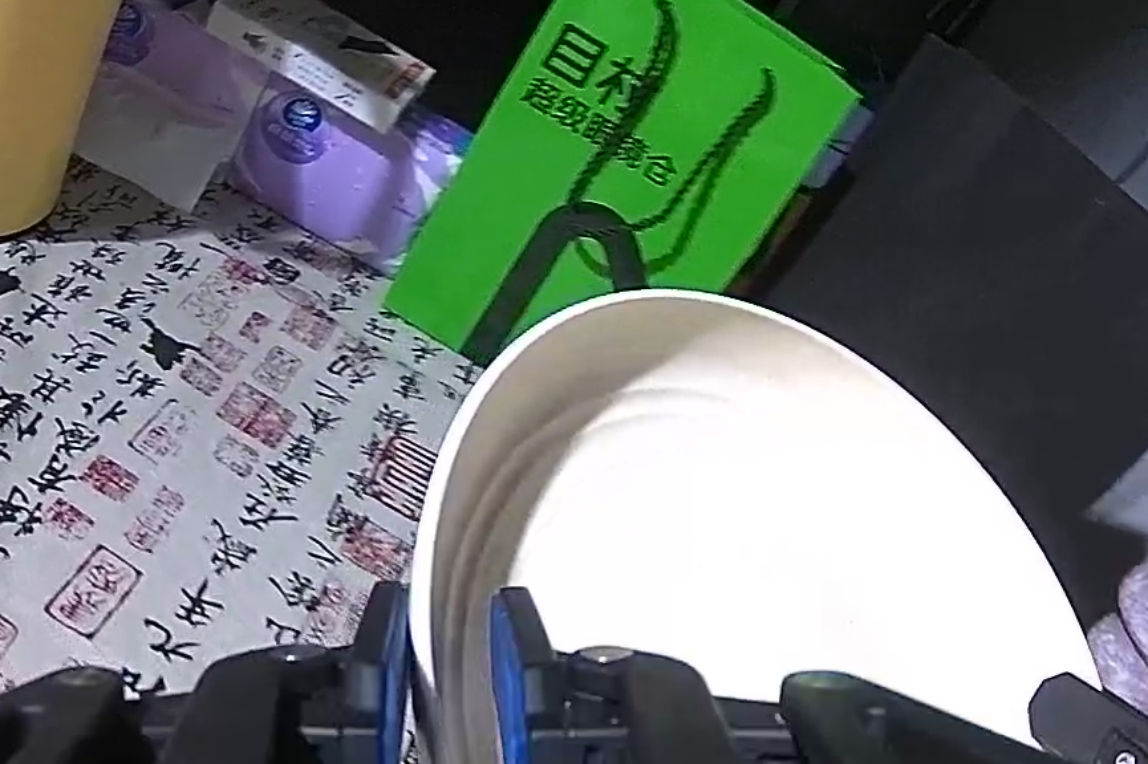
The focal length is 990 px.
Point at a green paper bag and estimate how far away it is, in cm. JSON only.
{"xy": [656, 114], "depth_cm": 55.2}
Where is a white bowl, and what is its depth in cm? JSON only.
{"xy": [700, 486], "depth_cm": 22.5}
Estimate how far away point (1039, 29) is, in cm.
231.6
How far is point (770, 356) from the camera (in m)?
0.238
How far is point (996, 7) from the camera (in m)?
2.668
